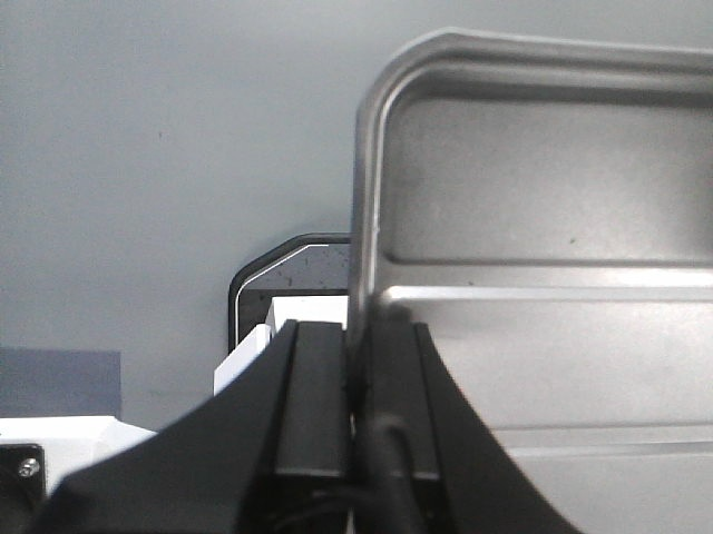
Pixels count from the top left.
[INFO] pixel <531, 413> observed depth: 172 mm.
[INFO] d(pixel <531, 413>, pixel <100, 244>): 962 mm.
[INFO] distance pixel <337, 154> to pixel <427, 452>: 968 mm.
